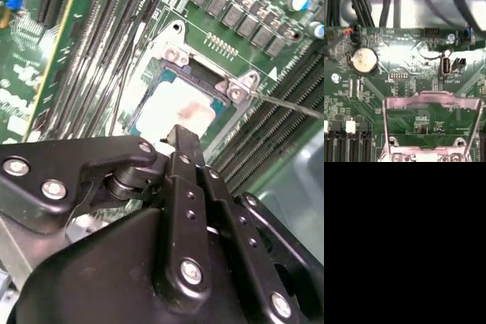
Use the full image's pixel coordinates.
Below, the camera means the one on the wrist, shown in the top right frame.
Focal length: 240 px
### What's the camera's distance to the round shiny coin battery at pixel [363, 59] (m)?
I'd say 0.195 meters.

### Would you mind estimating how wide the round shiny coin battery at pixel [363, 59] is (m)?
I'd say 0.022 meters.

